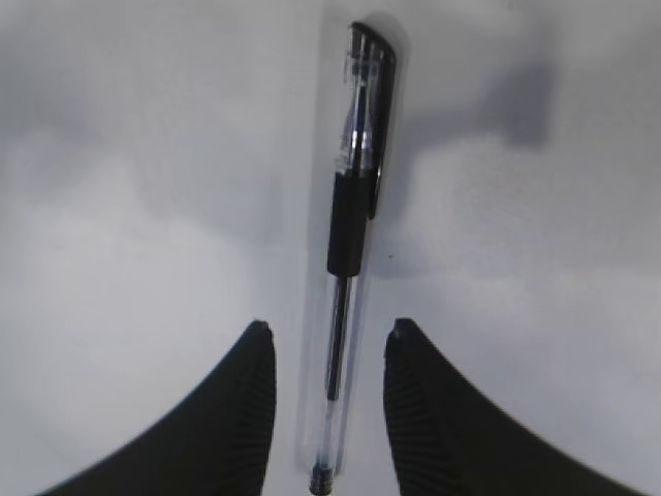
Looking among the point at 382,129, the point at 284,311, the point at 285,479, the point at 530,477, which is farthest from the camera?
the point at 285,479

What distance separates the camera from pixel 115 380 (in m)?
0.173

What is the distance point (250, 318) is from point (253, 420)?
7.2 centimetres

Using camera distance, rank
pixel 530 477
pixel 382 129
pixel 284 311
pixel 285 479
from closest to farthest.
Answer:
pixel 530 477 → pixel 382 129 → pixel 284 311 → pixel 285 479

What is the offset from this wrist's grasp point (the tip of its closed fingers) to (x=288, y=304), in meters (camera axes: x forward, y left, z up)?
(0.039, 0.013, 0.002)

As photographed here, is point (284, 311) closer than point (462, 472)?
No

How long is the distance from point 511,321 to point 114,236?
0.410 ft

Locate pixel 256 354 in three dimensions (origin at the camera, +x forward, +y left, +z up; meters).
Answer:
(0.098, 0.015, -0.024)

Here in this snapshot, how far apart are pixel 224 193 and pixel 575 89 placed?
3.95 inches

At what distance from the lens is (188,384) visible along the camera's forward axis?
17.2 cm

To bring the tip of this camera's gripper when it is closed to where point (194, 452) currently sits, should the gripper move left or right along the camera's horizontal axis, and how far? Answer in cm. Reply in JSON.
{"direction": "left", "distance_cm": 1.8}

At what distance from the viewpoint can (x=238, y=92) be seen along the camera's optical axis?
140mm

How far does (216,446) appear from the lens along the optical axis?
0.231ft

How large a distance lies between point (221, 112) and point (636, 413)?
0.161 meters

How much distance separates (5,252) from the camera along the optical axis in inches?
6.28

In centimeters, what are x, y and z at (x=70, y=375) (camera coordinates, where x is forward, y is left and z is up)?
(17.3, 8.9, -5.0)

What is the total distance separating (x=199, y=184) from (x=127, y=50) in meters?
0.040

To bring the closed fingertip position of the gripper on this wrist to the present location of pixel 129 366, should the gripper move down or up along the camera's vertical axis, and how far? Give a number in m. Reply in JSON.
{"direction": "down", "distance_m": 0.021}

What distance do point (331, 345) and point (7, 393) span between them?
115 mm

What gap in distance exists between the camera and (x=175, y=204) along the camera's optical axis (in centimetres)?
15.1

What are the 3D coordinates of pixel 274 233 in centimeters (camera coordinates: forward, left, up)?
(15.2, 1.8, -0.1)

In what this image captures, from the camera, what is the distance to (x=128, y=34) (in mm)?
136

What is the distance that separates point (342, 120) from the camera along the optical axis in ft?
0.453

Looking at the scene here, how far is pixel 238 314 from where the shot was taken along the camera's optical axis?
0.162 m

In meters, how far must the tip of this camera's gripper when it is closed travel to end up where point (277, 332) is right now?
0.046

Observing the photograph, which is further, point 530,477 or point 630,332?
point 630,332

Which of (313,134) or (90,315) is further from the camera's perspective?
(90,315)
